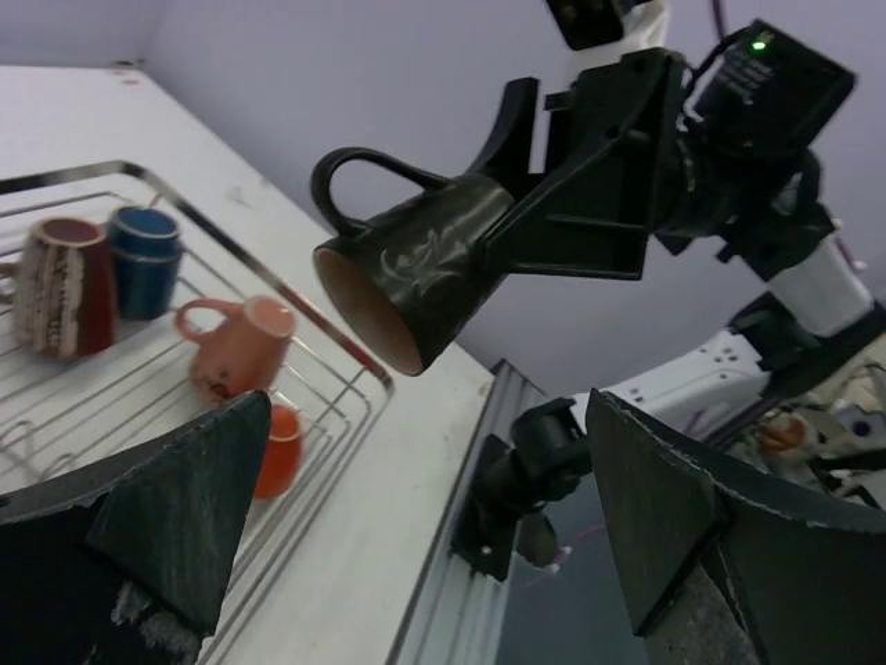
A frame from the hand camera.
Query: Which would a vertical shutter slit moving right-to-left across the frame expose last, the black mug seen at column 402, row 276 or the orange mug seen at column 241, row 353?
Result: the orange mug
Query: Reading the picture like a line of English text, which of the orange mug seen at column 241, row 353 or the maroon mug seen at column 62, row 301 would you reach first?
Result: the maroon mug
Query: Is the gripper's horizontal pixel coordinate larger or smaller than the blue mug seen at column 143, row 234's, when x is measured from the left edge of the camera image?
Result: larger
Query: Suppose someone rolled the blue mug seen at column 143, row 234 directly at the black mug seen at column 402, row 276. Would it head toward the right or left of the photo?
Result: right
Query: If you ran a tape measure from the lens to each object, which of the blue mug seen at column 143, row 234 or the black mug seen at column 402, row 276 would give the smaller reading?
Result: the black mug
